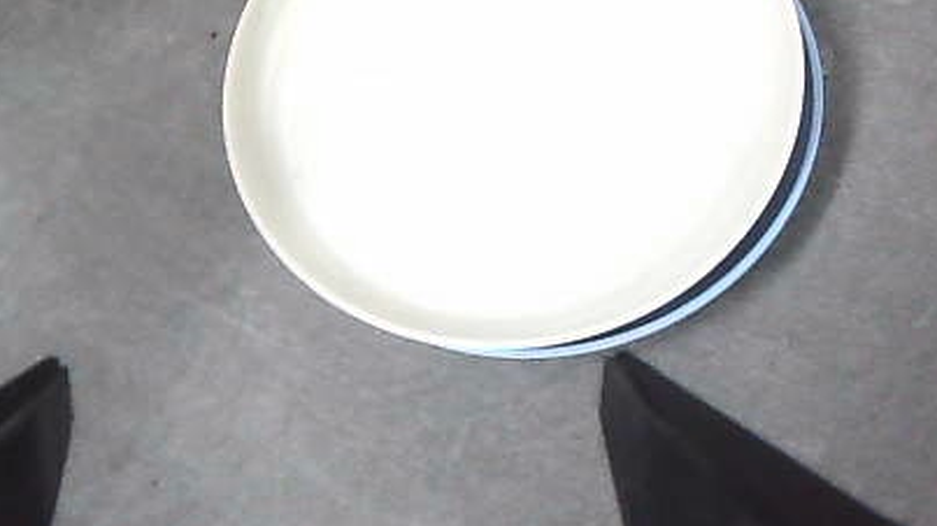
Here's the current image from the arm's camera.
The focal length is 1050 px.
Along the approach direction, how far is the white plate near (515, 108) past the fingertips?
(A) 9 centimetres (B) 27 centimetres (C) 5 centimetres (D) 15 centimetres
B
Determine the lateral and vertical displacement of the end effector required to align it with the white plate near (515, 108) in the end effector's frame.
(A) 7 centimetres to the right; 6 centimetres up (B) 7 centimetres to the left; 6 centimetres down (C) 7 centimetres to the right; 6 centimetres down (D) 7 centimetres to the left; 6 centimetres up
C
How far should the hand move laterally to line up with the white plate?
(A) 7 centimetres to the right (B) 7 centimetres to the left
A
